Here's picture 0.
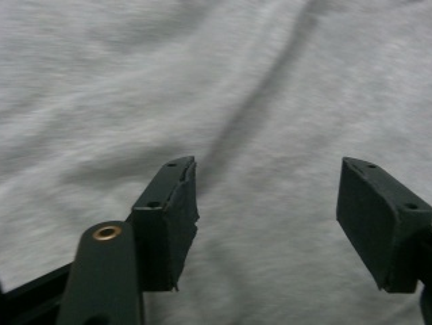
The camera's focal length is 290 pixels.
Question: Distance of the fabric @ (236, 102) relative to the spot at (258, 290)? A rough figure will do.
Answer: 0.10 meters

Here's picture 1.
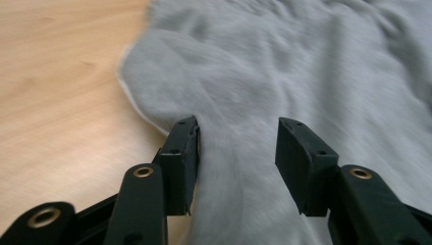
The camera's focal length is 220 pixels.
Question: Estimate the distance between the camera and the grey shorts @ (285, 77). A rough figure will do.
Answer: 0.20 meters

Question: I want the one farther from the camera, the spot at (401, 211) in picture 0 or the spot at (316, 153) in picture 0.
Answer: The spot at (316, 153) in picture 0

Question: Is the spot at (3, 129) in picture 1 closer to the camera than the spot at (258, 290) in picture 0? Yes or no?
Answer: No

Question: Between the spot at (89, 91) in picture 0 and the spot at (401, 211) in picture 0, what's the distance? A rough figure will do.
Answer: 0.17 meters

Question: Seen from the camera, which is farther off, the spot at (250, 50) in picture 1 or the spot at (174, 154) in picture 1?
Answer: The spot at (250, 50) in picture 1

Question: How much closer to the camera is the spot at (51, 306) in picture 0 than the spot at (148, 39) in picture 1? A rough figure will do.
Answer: 0.12 meters

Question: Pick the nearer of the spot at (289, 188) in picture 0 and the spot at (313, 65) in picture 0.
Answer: The spot at (289, 188) in picture 0

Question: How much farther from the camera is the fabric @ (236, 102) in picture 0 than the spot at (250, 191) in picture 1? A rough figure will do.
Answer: 0.03 meters

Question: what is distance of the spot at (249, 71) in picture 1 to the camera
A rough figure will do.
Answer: 0.19 meters

